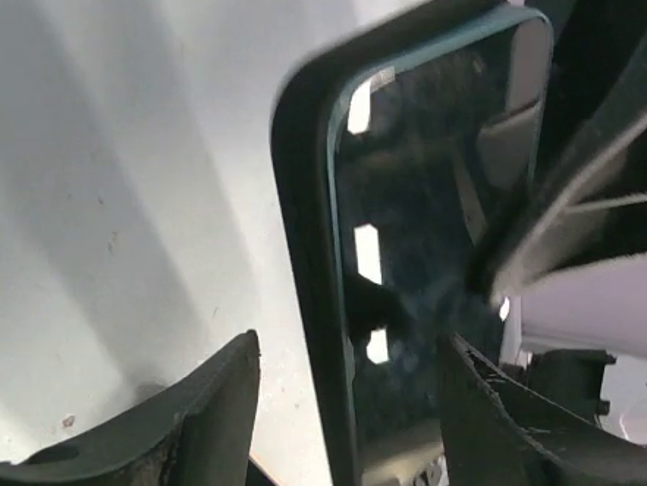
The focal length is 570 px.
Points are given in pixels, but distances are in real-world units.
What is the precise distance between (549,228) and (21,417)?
164mm

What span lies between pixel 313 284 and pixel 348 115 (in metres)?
0.038

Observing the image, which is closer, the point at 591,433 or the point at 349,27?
the point at 591,433

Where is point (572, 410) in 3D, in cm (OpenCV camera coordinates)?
(21.1, 14.2, 46.7)

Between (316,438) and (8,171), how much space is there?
23.3 centimetres

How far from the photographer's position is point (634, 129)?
0.516 ft

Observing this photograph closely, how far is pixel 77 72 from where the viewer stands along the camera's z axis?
17.6 cm

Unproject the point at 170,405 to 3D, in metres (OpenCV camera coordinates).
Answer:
(-0.025, 0.027, 0.094)

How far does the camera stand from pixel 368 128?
0.369 ft

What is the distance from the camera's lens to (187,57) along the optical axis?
0.703 ft

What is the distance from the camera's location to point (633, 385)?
0.451m

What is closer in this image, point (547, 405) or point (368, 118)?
point (547, 405)

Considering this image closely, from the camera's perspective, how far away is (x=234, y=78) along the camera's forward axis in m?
0.238

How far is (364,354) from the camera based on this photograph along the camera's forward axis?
142 mm

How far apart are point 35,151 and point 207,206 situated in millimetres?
74

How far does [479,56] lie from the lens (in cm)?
12.5

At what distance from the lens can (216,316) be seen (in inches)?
9.55

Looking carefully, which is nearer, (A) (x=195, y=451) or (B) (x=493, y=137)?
(A) (x=195, y=451)

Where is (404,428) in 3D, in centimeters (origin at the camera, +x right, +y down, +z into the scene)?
(2.4, 5.6, 16.8)

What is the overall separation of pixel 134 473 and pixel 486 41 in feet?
0.354

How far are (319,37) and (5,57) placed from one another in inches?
6.54

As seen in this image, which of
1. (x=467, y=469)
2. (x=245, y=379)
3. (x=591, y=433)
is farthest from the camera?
(x=245, y=379)

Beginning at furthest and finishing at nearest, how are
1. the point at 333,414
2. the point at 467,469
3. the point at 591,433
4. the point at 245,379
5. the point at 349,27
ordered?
the point at 349,27 > the point at 333,414 > the point at 245,379 > the point at 467,469 > the point at 591,433
